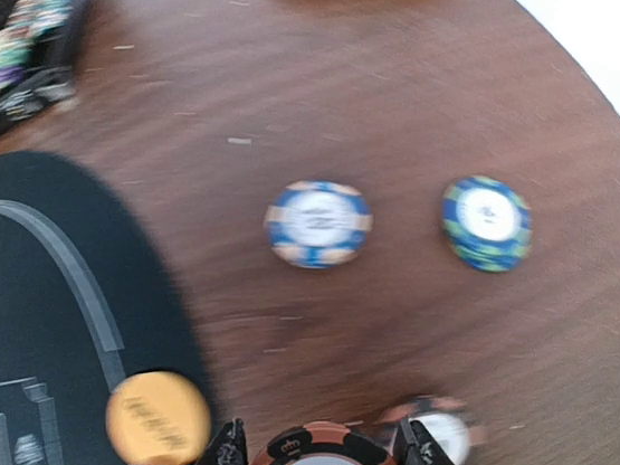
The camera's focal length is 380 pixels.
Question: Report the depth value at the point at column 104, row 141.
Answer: roughly 23.0 cm

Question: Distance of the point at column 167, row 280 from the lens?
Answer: roughly 18.3 cm

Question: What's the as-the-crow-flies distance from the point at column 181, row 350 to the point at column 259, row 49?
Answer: roughly 20.0 cm

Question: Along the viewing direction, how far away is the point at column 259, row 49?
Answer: roughly 24.3 cm

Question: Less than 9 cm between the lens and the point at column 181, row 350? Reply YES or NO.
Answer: NO

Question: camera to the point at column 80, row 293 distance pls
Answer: roughly 18.6 cm

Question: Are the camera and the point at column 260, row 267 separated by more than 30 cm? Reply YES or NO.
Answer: NO

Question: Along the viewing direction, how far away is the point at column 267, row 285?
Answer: roughly 17.8 cm

